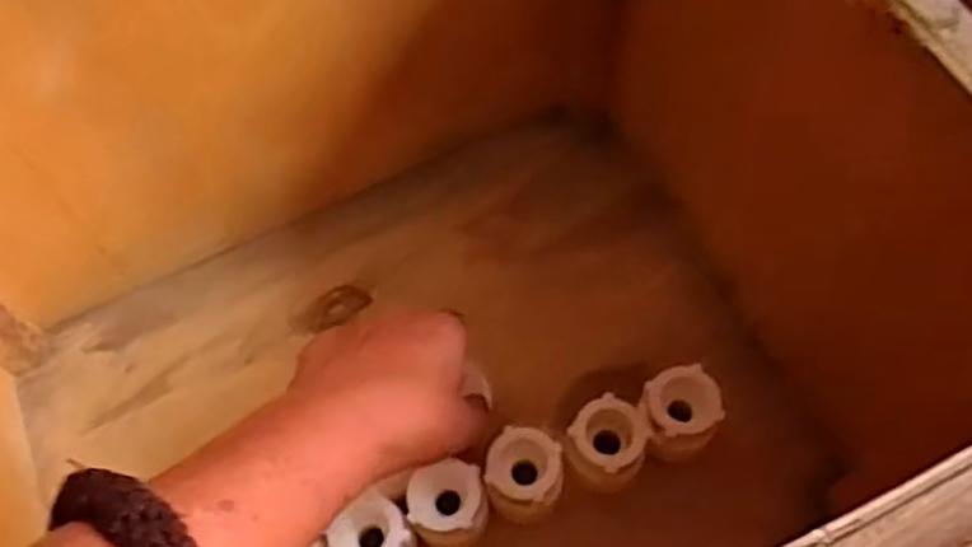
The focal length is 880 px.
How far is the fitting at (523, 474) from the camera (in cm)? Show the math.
Endpoints: (523, 426), (523, 523)
Actual size ≈ 4.9 cm
Size in the image = 523 − 426 = 97 px
Distance from the camera = focal length × actual size / size in the image = 880 × 4.9 / 97 = 44.5 cm
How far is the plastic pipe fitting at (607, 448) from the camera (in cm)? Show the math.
Endpoints: (576, 472), (639, 409)
Actual size ≈ 4.5 cm
Size in the image = √((639 − 576)² + (472 − 409)²) = 89 px
Distance from the camera = focal length × actual size / size in the image = 880 × 4.5 / 89 = 44.5 cm
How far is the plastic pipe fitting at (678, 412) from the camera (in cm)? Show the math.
Endpoints: (681, 365), (681, 460)
Actual size ≈ 4.9 cm
Size in the image = 460 − 365 = 95 px
Distance from the camera = focal length × actual size / size in the image = 880 × 4.9 / 95 = 45.4 cm
